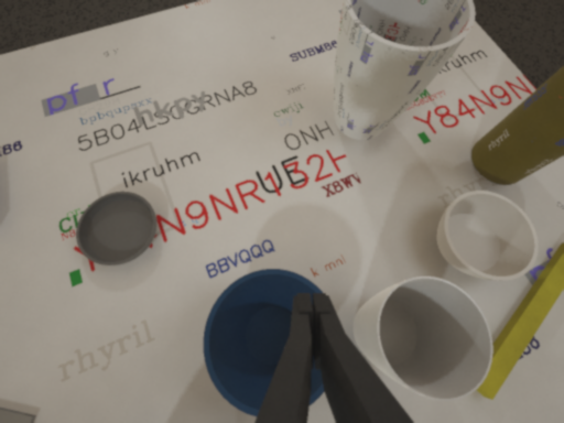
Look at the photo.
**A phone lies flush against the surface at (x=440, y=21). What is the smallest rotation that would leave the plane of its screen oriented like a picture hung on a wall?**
About 4°.

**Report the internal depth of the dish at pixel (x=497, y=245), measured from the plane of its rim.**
About 3 cm.

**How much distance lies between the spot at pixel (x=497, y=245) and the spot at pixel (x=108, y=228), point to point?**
About 34 cm.

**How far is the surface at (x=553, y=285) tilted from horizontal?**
About 0°.

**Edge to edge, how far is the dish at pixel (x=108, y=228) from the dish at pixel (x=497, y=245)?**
About 24 cm.

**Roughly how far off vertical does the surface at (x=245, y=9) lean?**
About 90°.

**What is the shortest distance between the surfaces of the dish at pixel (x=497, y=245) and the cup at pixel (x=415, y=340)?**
About 5 cm.

